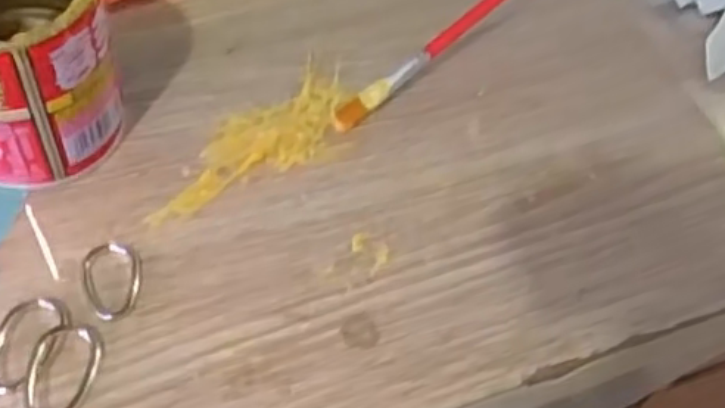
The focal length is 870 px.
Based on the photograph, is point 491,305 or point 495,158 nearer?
point 491,305

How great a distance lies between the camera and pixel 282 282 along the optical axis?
0.970 ft

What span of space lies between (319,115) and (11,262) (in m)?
0.124

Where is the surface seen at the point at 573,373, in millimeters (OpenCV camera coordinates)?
(70, 56, 287)

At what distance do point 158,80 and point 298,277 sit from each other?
0.104m

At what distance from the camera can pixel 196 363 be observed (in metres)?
0.276

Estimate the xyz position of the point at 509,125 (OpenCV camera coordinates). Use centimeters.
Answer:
(5.7, -3.1, 33.9)

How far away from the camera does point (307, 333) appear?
0.286m

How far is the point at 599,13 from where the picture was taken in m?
0.367

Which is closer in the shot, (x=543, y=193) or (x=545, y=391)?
(x=545, y=391)

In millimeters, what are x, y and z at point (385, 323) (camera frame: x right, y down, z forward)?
(8, 40, 290)

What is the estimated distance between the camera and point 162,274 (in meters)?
0.293

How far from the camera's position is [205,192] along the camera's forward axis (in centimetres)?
31.3

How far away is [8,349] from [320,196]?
0.383 ft

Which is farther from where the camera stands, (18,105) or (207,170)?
(207,170)

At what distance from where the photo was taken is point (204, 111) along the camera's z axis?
0.334m

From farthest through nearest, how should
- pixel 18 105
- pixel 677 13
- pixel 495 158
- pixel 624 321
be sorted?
pixel 677 13
pixel 495 158
pixel 624 321
pixel 18 105

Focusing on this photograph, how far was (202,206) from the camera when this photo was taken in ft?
1.016

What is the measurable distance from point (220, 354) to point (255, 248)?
0.042 meters

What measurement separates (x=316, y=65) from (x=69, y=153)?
0.104 m

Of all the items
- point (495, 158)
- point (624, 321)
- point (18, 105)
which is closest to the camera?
point (18, 105)

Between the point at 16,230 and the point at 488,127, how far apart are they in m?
0.177

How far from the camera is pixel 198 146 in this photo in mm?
323
